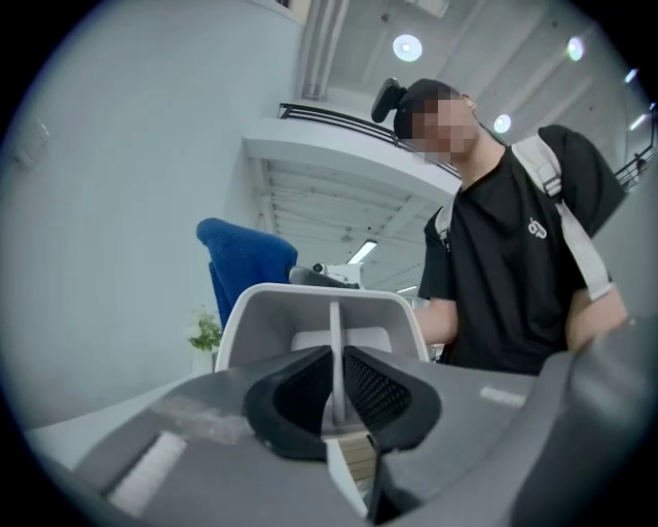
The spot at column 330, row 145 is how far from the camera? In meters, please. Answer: 1.136 meters
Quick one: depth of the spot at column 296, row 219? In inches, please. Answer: 93.8 inches
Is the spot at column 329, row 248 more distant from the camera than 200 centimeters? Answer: Yes
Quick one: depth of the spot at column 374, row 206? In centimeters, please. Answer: 208.2 centimeters
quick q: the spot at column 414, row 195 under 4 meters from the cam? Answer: Yes
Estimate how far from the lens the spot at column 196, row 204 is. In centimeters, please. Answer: 67.8 centimeters
